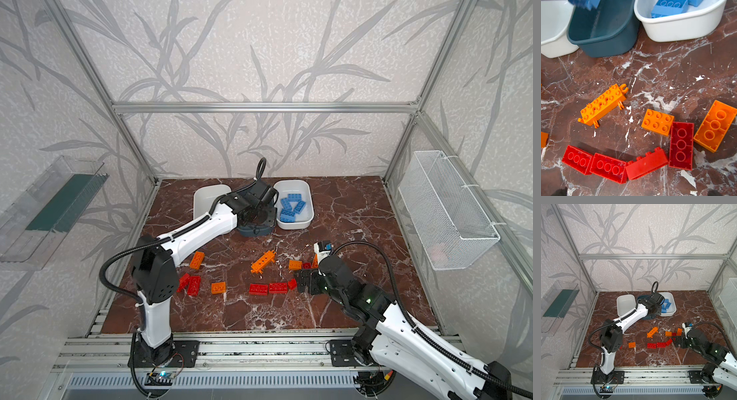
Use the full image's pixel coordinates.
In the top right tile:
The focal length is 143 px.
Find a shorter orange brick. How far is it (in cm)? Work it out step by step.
Pixel: (657, 122)
Edge pixels: (643, 117), (670, 126)
Apparent span = sqrt((670 - 643)**2 + (126 - 117)**2) = 28 px
True span ~ 4.7 cm
Distance = focal length * true span / apparent span = 143 * 4.7 / 28 = 24.0 cm
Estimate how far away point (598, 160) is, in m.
0.26
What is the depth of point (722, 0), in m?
0.21
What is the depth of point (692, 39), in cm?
28.2
